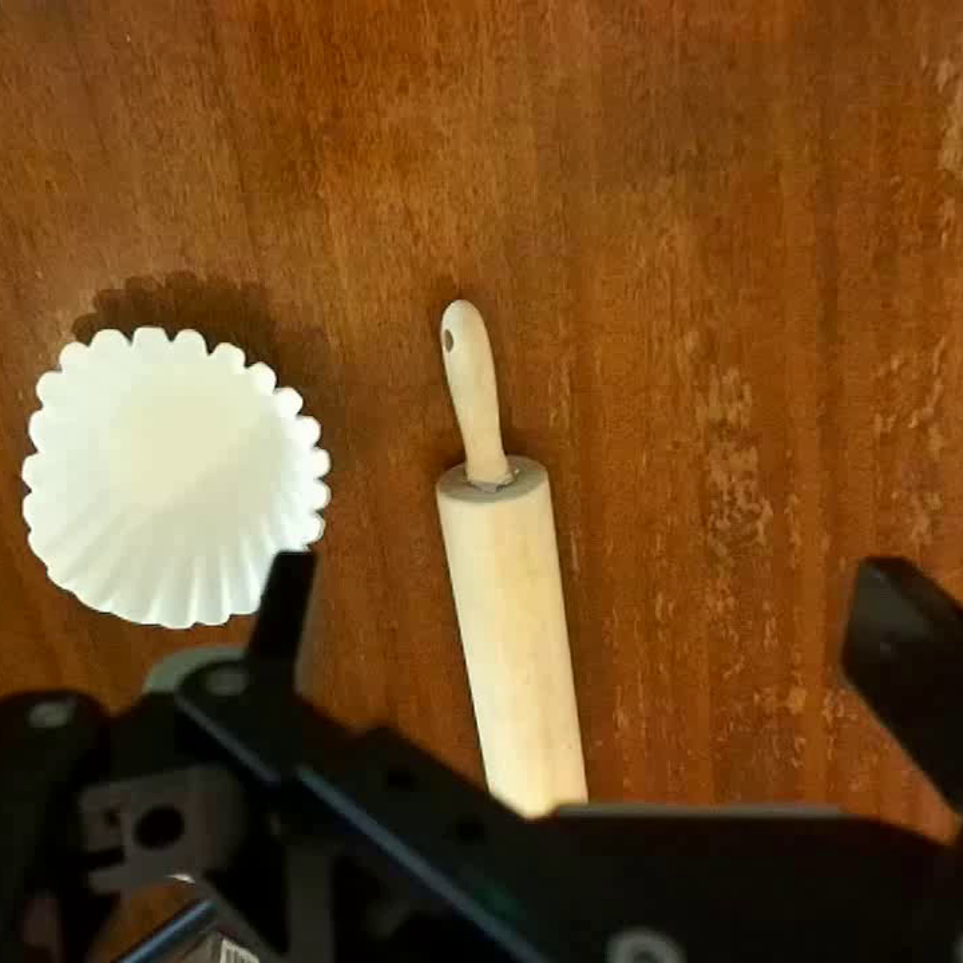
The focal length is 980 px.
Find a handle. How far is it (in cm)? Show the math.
Pixel: (468, 359)
Edge pixels: (457, 300), (490, 488)
Size in the image = sqrt((490 - 457)^2 + (488 - 300)^2) = 191 px
Actual size: about 9.6 cm
Distance from the camera = focal length * actual size / size in the image = 980 * 9.6 / 191 = 49.3 cm
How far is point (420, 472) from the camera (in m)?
0.53
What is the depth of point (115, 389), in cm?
46.8
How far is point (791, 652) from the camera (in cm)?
60.2
